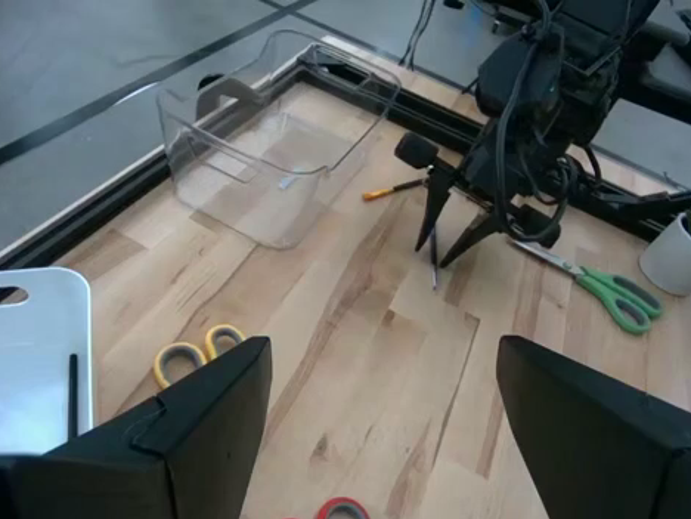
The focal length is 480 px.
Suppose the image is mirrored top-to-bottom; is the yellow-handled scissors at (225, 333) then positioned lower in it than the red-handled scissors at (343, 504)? yes
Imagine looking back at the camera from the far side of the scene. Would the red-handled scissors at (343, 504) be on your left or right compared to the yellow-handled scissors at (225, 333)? left
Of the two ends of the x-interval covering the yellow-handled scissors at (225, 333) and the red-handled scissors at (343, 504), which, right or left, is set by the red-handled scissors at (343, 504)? right
